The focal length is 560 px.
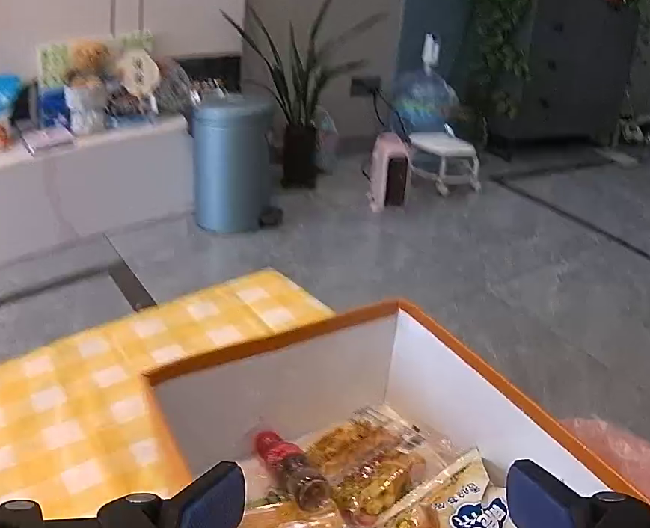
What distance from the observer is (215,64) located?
188.1 cm

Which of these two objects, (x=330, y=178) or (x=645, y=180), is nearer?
(x=330, y=178)

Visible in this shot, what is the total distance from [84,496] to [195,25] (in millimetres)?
1752

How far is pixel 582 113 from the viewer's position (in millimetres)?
2742

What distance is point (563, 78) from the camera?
2.531 metres

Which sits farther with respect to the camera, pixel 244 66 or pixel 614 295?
pixel 244 66

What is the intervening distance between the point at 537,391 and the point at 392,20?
5.619 feet

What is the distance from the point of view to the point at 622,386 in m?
1.118

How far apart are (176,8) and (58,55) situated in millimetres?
423

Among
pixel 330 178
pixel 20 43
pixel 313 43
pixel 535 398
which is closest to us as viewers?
pixel 535 398

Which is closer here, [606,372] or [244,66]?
[606,372]

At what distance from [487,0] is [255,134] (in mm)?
1387

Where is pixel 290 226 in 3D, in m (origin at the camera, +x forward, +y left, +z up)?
(1.756, 0.108, 0.119)

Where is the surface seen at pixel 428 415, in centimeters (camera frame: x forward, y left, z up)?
(40.8, -7.8, -11.4)

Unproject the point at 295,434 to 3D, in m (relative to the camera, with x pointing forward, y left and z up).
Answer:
(0.411, 0.023, -0.128)

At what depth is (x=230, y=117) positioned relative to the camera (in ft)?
5.069

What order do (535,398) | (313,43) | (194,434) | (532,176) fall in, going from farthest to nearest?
(532,176)
(313,43)
(535,398)
(194,434)

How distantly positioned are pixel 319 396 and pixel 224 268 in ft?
3.671

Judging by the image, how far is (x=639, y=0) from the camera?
2.632 metres

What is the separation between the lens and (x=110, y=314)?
127.7 centimetres

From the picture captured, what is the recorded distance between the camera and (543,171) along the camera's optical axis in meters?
2.496

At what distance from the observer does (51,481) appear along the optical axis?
36.1 centimetres

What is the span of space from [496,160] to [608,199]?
56.1 cm
